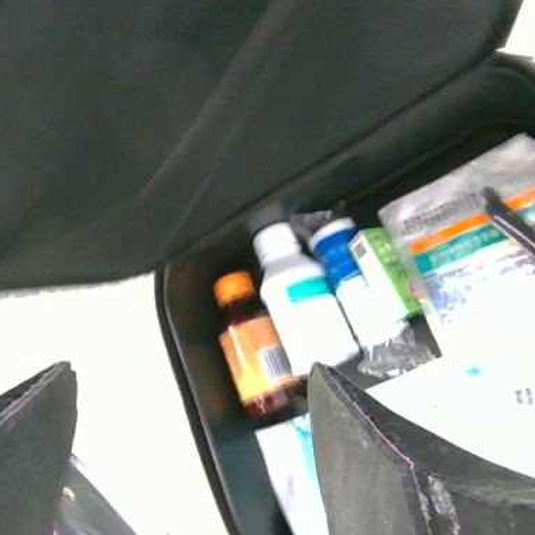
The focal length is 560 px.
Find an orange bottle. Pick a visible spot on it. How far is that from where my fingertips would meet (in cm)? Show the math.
Where the fingertips would meet: pixel (191, 375), depth ≈ 14.9 cm
Orange bottle: pixel (267, 387), depth ≈ 36.9 cm
Forward = object depth - fingertip depth = 36.9 - 14.9 = 22.0 cm
Right of the fingertips ≈ 4.2 cm
Down from the fingertips ≈ 3.5 cm
Distance = sqrt(forward^2 + right^2 + down^2) = sqrt(22.0^2 + 4.2^2 + 3.5^2) = 22.7 cm
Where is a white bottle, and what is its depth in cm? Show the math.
Location: (311, 326)
Opposite edges: (269, 309), (327, 284)
Size in the image = sqrt((327 - 269)^2 + (309 - 284)^2) = 63 px
Physical size ≈ 4.2 cm
Depth = focal length * physical size / size in the image = 560 * 4.2 / 63 = 37.3 cm
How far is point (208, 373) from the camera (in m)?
0.38
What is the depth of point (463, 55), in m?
0.25
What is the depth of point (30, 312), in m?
0.59
